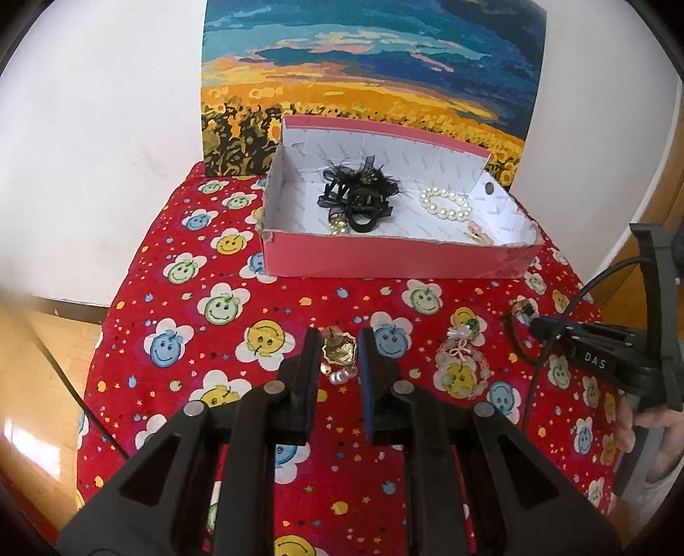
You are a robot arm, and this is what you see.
For the point at 271,400 versus the point at 396,74, closer to the camera is the point at 271,400.
For the point at 261,219 versus the point at 343,359, closer to the camera is the point at 343,359.
For the point at 389,435 versus the point at 338,428, closer to the camera is the point at 389,435.
The z-distance from the camera to the point at 117,223 is 0.399 meters.
